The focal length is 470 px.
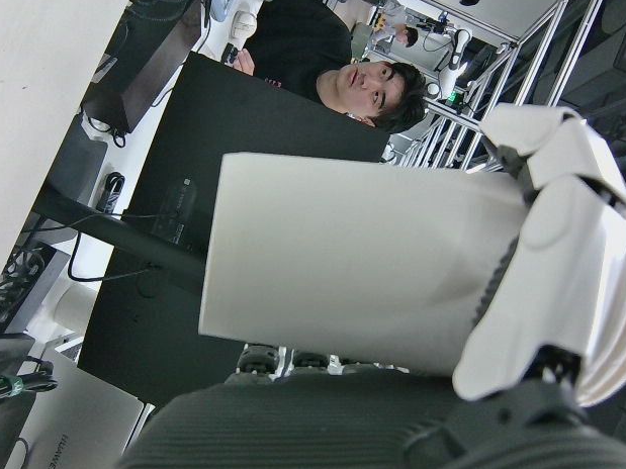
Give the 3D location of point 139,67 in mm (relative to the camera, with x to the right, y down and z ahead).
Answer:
(-230, -221, 623)

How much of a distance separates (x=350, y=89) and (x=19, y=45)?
0.936m

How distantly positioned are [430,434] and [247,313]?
0.061 m

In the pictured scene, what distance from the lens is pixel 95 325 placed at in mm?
744

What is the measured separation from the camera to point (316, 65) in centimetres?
136.3

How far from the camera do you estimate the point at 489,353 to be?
0.306 feet

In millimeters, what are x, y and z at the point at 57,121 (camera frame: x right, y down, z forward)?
(-268, -118, 492)

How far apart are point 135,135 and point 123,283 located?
28.2 centimetres

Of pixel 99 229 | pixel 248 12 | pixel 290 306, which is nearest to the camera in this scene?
pixel 290 306

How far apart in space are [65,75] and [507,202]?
1.594 feet

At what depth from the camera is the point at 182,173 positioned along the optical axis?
2.277 ft

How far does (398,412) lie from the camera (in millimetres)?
103

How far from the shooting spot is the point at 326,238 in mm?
124

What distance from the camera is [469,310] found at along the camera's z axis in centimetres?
11.9

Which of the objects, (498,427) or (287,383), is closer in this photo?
(498,427)

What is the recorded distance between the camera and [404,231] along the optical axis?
12.1 centimetres

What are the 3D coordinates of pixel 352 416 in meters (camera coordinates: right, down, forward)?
(0.009, 0.040, 0.101)

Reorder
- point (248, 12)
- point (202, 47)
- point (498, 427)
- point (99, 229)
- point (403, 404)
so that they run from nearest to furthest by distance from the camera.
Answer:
1. point (498, 427)
2. point (403, 404)
3. point (99, 229)
4. point (202, 47)
5. point (248, 12)

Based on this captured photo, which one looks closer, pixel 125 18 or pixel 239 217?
pixel 239 217

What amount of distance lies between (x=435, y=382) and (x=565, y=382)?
0.124ft

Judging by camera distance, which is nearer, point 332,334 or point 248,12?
point 332,334

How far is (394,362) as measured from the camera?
0.430ft

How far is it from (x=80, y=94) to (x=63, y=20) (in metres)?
0.089
